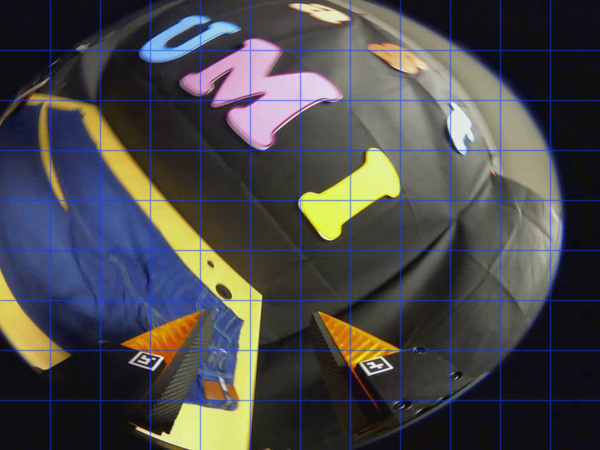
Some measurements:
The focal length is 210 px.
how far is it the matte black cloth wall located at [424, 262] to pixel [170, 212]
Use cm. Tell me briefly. approx 86.6 cm
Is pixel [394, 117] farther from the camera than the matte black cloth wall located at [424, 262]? no
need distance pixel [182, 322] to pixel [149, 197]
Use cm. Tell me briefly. Around 46.9 cm.
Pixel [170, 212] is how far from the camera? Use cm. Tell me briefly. Around 45.1 cm.
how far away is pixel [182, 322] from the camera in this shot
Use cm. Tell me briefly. The depth is 10.0 cm.
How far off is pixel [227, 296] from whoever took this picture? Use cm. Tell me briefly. The depth is 43.1 cm.
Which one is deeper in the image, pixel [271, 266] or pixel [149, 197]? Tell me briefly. Pixel [271, 266] is farther.
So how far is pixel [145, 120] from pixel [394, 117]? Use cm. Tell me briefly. 69.8 cm or so.
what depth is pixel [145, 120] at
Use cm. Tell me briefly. Roughly 35.7 cm.
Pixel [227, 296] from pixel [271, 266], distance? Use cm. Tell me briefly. Close to 17.3 cm.
